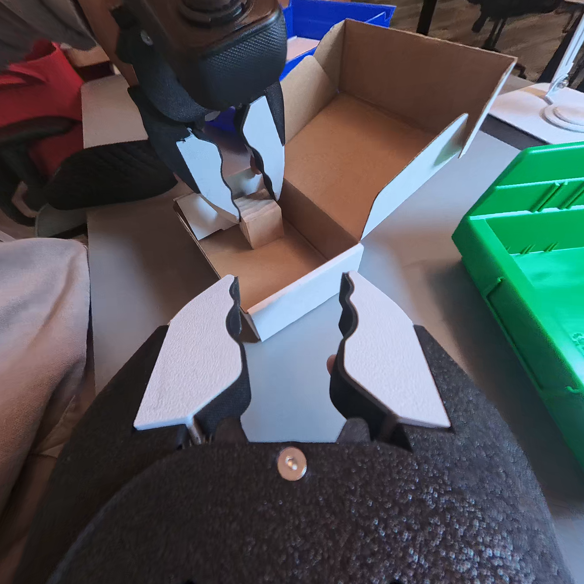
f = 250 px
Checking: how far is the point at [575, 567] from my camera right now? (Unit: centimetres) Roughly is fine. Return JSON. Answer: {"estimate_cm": 13}
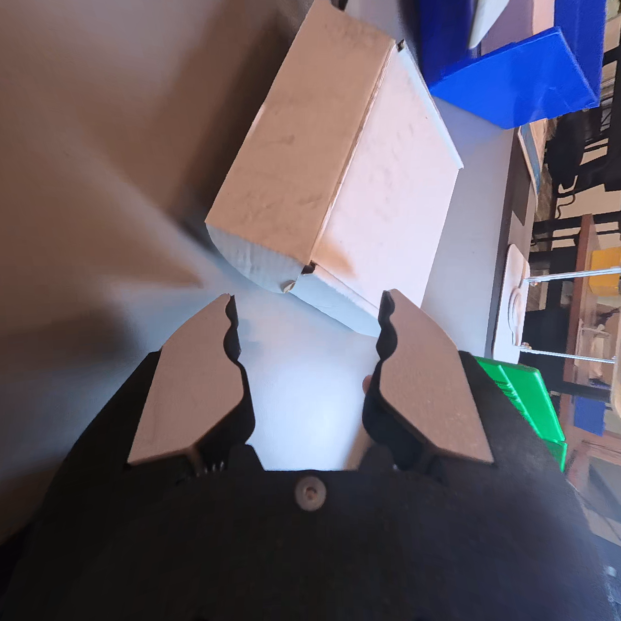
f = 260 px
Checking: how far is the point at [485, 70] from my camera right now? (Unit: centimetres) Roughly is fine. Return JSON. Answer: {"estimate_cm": 24}
